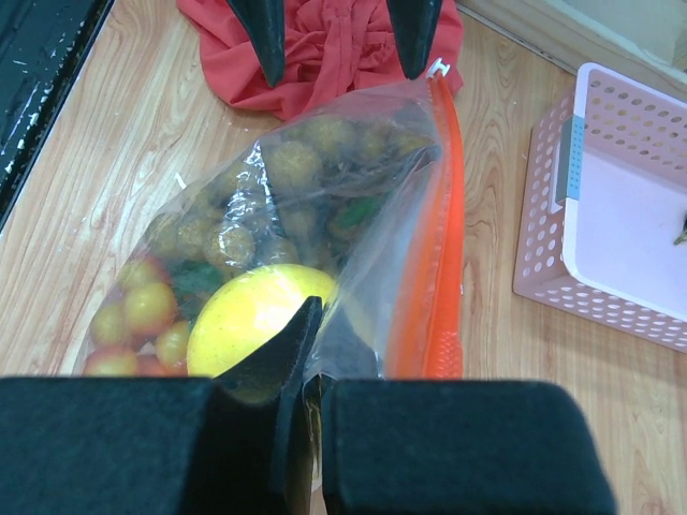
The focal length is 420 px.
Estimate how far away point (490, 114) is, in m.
0.431
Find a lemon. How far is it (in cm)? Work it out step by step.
Position in the image: (253, 306)
Edge pixels: (187, 354), (310, 268)
Apparent size = sqrt((310 - 187)^2 + (354 - 268)^2) = 150 px
True size ≈ 5.8 cm
Depth = focal length * true size / apparent size = 420 * 5.8 / 150 = 16.2 cm
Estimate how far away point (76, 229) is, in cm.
30.3
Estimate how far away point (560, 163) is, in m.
0.340
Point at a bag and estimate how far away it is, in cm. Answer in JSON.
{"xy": [337, 209], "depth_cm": 17.8}
